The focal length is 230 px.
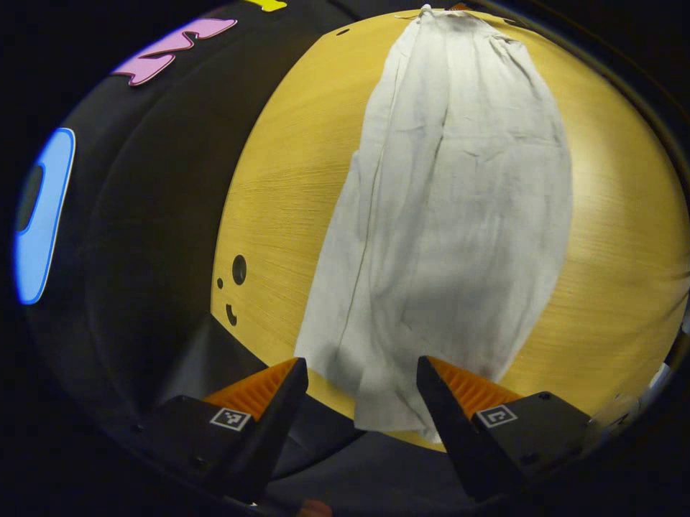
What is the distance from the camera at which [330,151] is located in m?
0.28

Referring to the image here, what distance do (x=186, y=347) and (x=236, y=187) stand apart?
0.42 m

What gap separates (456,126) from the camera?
171mm

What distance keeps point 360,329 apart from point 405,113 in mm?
275

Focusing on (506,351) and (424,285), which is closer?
(506,351)

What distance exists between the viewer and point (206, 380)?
37.8 cm

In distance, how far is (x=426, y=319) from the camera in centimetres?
18.0

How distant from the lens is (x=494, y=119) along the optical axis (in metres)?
0.14

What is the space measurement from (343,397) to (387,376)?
0.261 feet

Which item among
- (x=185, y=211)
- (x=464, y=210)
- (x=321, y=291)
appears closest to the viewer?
(x=464, y=210)

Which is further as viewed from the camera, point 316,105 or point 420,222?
point 316,105

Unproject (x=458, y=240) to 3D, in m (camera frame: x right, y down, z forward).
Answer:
(0.092, -0.017, 0.171)

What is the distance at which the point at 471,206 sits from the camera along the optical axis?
16.4 centimetres

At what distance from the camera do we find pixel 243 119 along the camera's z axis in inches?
16.59

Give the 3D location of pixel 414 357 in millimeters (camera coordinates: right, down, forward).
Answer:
(60, 100, 180)

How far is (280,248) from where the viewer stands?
1.047ft

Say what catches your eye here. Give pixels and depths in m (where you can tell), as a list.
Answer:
- crumpled white cloth trousers (446,237): 0.177 m
- yellow wood-grain table (619,237)

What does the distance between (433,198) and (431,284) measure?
8.6cm
